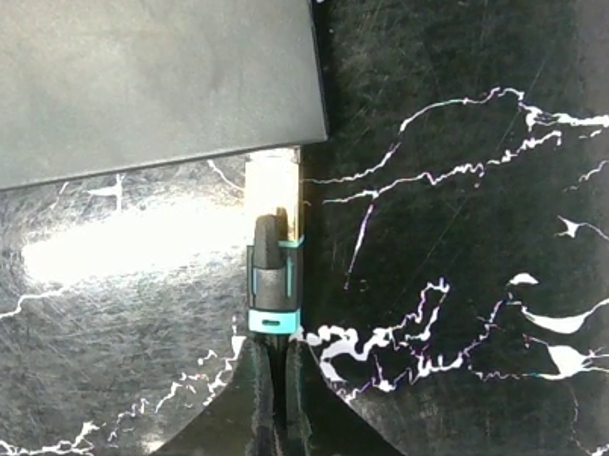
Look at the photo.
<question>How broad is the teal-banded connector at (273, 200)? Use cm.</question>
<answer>My estimate is 1.2 cm.</answer>
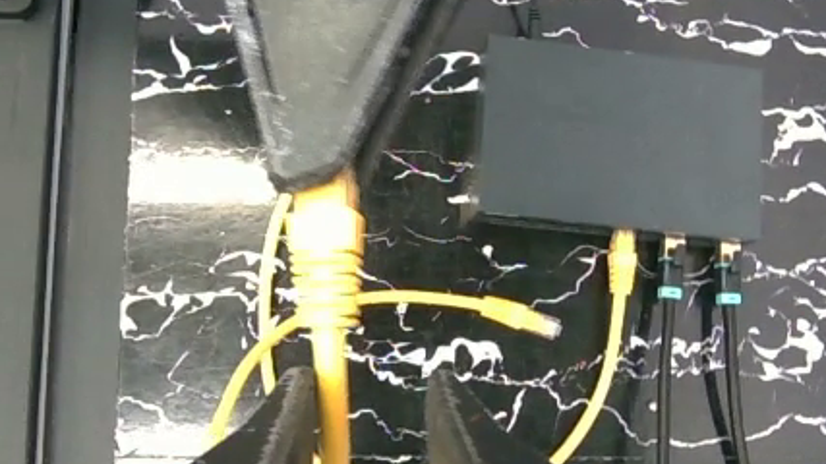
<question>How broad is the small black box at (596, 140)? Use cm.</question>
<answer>My estimate is 10.1 cm.</answer>
